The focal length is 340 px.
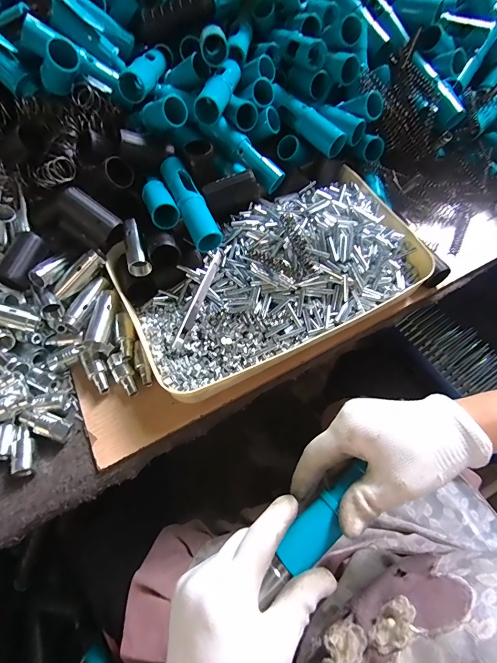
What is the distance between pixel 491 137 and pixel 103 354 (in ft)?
1.943

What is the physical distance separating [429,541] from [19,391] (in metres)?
0.476

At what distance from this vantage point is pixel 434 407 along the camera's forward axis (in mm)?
249

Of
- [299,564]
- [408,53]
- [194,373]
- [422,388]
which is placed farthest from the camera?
[422,388]

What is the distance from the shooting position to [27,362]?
36.8 centimetres

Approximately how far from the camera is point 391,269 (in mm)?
380

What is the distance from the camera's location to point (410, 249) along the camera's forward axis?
0.391 m

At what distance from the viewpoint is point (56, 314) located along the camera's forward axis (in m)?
0.382

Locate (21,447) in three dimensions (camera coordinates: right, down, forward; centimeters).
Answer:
(-22.2, 11.4, 32.9)

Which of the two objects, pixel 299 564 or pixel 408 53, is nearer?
pixel 299 564

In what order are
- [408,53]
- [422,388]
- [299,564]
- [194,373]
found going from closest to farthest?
[299,564] → [194,373] → [408,53] → [422,388]

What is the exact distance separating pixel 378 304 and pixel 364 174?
194 millimetres

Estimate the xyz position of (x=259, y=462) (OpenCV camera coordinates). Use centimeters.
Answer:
(2.7, 33.0, 84.8)

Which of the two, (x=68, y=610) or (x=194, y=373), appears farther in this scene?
(x=68, y=610)

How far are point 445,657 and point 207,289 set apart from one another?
1.086ft

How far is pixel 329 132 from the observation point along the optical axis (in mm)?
397

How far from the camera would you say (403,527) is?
398 mm

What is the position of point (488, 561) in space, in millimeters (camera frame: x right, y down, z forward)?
(161, 154, 225)

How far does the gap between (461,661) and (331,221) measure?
0.350m

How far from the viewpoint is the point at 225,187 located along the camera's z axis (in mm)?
388

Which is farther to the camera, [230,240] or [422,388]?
[422,388]

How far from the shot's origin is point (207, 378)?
33.1cm

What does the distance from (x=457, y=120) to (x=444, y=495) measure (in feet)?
1.590
